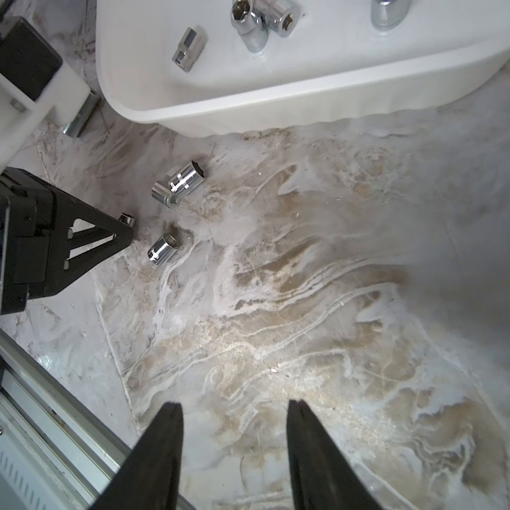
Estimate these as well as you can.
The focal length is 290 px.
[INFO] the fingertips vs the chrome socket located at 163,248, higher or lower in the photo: lower
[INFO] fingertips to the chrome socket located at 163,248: 15.6 cm
